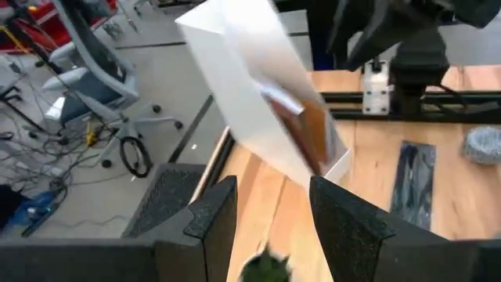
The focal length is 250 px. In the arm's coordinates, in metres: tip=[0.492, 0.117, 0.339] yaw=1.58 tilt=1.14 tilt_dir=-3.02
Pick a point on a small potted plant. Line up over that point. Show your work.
Small potted plant: pixel (264, 265)
Spot straight below the gripper: below the picture
Gap right in the picture: about -0.061 m
Gap up in the picture: about 0.057 m
Picture right, in the arm's axes = (cos(yaw), sin(yaw)) = (cos(1.58), sin(1.58)) = (-0.009, 1.000)
Picture up, in the arm's axes = (-sin(yaw), cos(yaw)) = (-1.000, -0.009)
Move = gap right * picture right + gap up * picture up = -0.061 * (-0.009, 1.000) + 0.057 * (-1.000, -0.009) = (-0.056, -0.062) m
Target = tip + move = (0.492, 0.117) + (-0.056, -0.062) = (0.436, 0.055) m
Length of the move = sqrt((-0.056)^2 + (-0.062)^2) = 0.084 m
Lined up already (within 0.02 m)? 0.084 >= 0.02, so no
